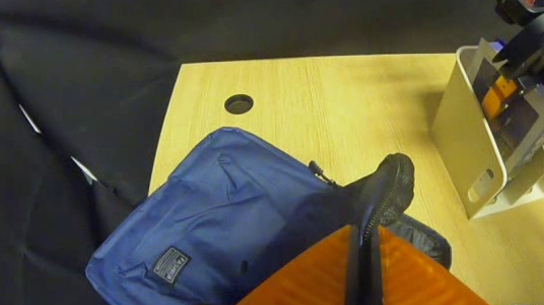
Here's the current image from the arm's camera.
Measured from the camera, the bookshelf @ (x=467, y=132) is 423mm away.
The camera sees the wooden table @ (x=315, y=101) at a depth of 620mm.
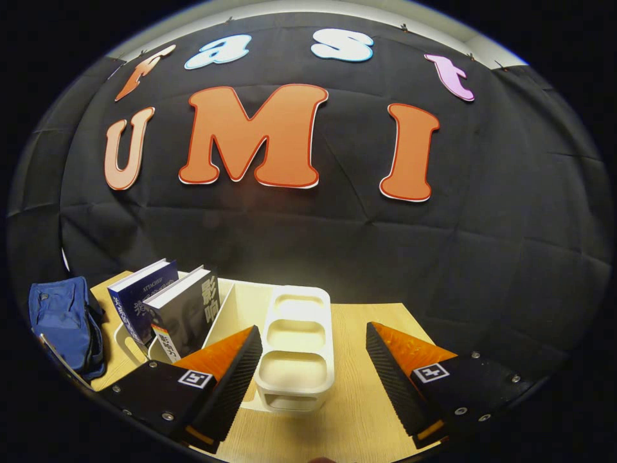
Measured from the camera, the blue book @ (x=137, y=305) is 205mm away.
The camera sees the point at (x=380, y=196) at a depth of 461mm.
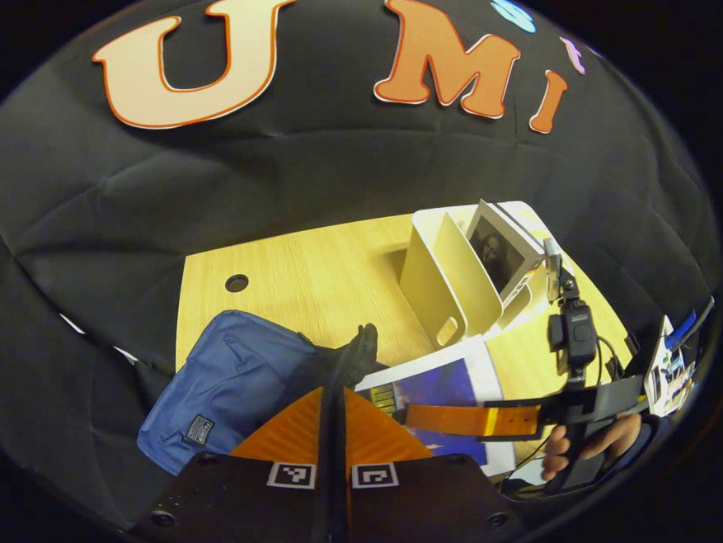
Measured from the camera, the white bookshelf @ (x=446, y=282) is 418mm away.
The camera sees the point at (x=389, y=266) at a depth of 632mm.
